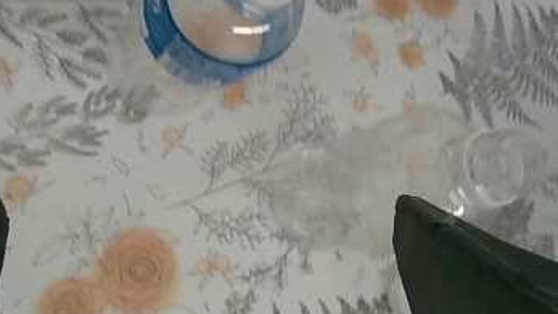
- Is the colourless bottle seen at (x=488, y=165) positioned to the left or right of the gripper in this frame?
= right
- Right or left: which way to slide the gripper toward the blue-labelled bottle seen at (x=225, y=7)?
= right
